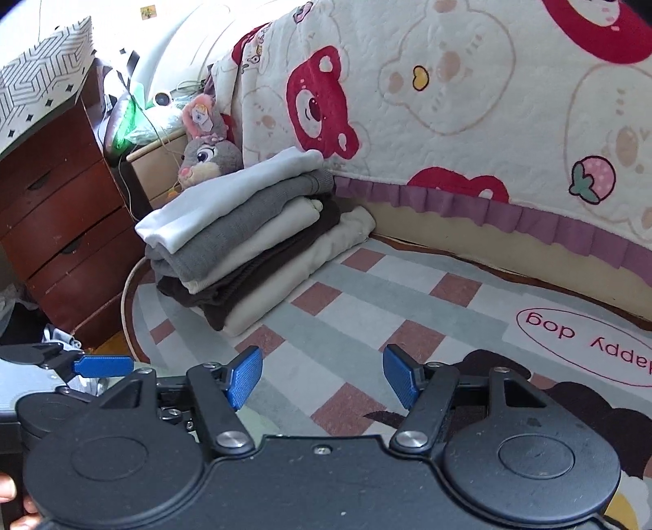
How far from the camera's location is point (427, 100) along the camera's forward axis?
38.8 centimetres

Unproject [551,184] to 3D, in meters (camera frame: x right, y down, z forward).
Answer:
(0.317, -0.135, 0.311)

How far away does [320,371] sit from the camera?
41.4 cm

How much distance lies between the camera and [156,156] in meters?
0.796

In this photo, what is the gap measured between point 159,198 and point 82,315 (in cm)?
44.1

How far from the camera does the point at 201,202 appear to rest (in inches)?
18.11

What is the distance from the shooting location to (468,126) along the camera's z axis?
14.30 inches

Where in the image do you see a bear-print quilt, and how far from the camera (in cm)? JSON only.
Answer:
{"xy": [469, 94], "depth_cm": 33.1}

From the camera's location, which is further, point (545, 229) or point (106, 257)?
point (106, 257)

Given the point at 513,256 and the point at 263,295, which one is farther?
the point at 263,295

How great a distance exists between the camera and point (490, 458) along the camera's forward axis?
0.046 metres

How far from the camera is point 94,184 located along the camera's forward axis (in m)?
0.535

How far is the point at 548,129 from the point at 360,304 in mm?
399

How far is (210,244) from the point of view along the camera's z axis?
1.441 feet

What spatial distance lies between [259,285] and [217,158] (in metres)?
0.460

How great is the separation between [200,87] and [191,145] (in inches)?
16.68

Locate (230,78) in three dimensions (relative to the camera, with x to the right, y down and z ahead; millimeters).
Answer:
(-265, -599, 717)

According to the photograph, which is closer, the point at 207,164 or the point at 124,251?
the point at 124,251
